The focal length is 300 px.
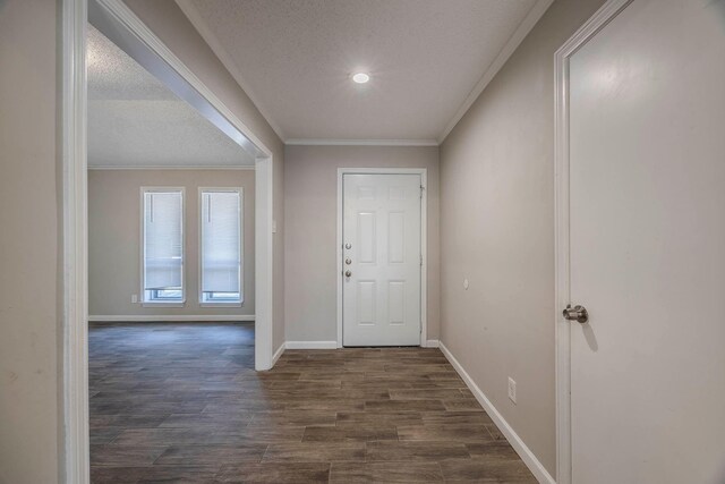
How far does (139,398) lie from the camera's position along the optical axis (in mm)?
2406

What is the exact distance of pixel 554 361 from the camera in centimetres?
143

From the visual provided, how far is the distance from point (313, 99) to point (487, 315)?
219cm

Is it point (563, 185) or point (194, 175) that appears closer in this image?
point (563, 185)

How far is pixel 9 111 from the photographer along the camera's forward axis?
0.75m

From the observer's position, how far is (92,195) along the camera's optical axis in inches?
189

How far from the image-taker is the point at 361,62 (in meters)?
1.99

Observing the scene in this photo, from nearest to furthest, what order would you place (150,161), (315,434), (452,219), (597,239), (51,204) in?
(51,204) < (597,239) < (315,434) < (452,219) < (150,161)

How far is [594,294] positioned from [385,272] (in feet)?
8.00

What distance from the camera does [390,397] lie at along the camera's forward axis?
2.39 m

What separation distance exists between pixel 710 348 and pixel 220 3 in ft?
7.60

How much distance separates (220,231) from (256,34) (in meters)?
3.71

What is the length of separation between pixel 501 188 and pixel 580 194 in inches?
29.2

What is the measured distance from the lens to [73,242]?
2.96 feet

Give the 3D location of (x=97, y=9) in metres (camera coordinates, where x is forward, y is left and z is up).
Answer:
(1.02, 0.90, 0.79)

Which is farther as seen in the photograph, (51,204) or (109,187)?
(109,187)

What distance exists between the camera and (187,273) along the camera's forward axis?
15.9ft

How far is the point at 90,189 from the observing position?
483cm

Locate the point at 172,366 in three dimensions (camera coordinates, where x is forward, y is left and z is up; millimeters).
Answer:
(3055, 1931, -1268)

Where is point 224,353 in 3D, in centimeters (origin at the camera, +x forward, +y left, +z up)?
(343, 157, -127)

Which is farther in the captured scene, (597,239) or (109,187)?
(109,187)

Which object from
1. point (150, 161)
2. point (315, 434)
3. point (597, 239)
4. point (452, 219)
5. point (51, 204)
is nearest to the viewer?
point (51, 204)

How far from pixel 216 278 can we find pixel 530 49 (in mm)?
4890
